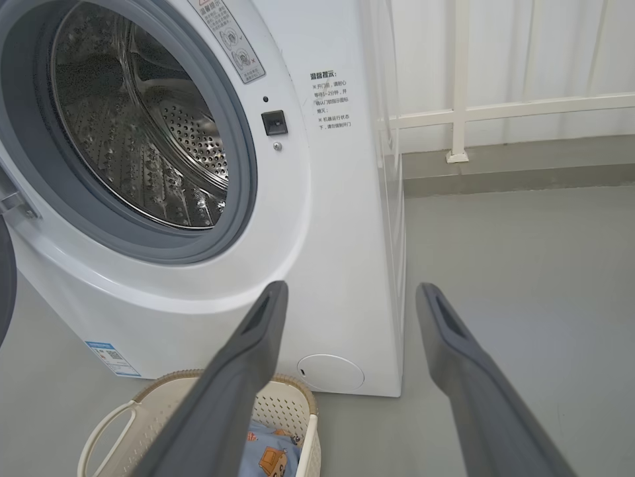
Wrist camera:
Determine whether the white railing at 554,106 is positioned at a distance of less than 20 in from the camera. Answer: No
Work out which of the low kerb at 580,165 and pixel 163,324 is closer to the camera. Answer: pixel 163,324
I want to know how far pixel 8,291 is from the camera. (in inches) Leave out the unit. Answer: 17.5
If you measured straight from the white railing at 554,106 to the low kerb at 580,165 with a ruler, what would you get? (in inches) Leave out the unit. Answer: 7.6
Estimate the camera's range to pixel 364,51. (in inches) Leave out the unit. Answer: 9.8
